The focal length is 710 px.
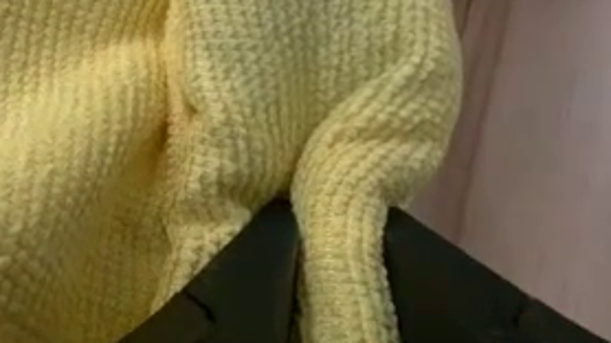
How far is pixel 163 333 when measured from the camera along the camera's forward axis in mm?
68

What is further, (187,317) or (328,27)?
(328,27)

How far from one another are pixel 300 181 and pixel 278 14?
0.081 feet

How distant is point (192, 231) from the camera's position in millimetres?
95

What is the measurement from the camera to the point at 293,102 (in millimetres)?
100

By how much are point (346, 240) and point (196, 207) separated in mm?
21

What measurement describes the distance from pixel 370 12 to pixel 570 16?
0.246 feet

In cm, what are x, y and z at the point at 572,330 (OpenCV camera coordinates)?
(2.5, 1.5, 7.0)

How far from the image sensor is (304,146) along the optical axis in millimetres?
100

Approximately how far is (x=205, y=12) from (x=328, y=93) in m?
0.02

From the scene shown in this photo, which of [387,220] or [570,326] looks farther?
[387,220]

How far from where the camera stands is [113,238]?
0.311ft

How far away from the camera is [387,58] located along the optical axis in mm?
103

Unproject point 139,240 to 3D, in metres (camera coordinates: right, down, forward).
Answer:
(-0.023, 0.009, 0.097)

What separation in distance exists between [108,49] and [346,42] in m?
0.03

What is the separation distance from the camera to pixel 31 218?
0.09m

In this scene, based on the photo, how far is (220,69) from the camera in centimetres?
9.8

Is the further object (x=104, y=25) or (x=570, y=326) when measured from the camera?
(x=104, y=25)

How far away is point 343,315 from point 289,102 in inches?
1.23

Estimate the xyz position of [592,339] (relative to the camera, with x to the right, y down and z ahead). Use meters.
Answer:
(0.027, 0.016, 0.069)

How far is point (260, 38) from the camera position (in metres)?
0.10
